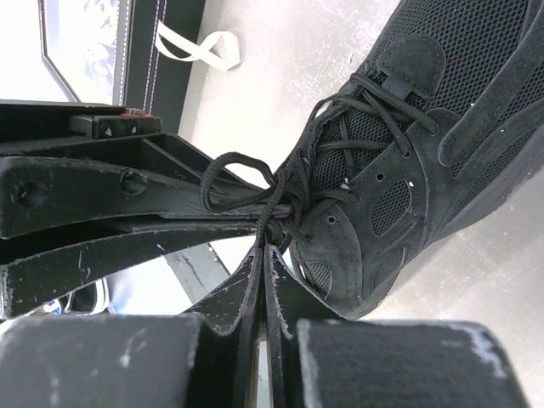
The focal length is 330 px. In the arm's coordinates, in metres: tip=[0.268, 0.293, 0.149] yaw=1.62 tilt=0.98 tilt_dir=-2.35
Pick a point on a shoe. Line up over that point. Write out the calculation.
Shoe: pixel (429, 136)
Going straight down, the gripper lands at: (304, 238)
Error right in the image ≈ 0.047 m
Error up in the image ≈ 0.052 m
Image right, in the arm's axes = (cos(yaw), sin(yaw)) = (cos(1.62), sin(1.62)) = (-0.049, 0.999)
Image up, in the arm's axes = (-sin(yaw), cos(yaw)) = (-0.999, -0.049)
Move = error right × image right + error up × image up = 0.047 × (-0.049, 0.999) + 0.052 × (-0.999, -0.049) = (-0.054, 0.044) m
Goal = tip + move = (0.268, 0.293) + (-0.054, 0.044) = (0.214, 0.337) m
Length of the move = √((-0.054)² + 0.044²) = 0.070 m
Already lined up (within 0.02 m)? 0.070 ≥ 0.02, so no
